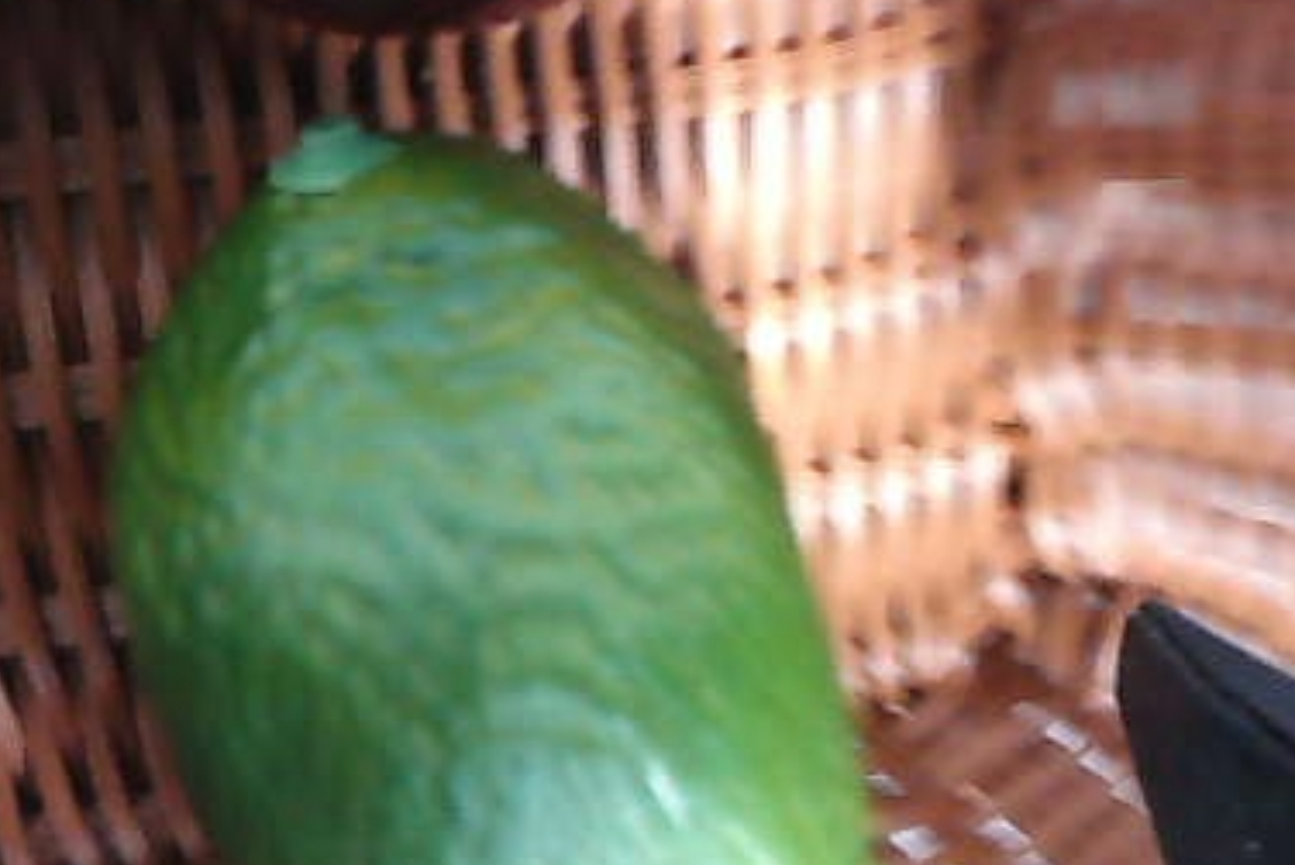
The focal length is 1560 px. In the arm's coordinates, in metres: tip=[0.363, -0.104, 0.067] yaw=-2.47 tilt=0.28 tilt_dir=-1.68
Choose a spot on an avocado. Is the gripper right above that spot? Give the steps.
Avocado: pixel (494, 642)
Spot straight below the gripper: (561, 657)
Offset right in the image ≈ -0.008 m
Offset up in the image ≈ 0.009 m
Image right, in the arm's axes = (cos(yaw), sin(yaw)) = (cos(-2.47), sin(-2.47)) = (-0.783, -0.622)
Image up, in the arm's axes = (-sin(yaw), cos(yaw)) = (0.622, -0.783)
Move = offset right × image right + offset up × image up = -0.008 × (-0.783, -0.622) + 0.009 × (0.622, -0.783) = (0.012, -0.002) m
Target = tip + move = (0.363, -0.104) + (0.012, -0.002) = (0.375, -0.106) m
Length of the move = √(0.012² + (-0.002)²) = 0.012 m
Lined up (within 0.02 m)? 0.012 < 0.02, so yes
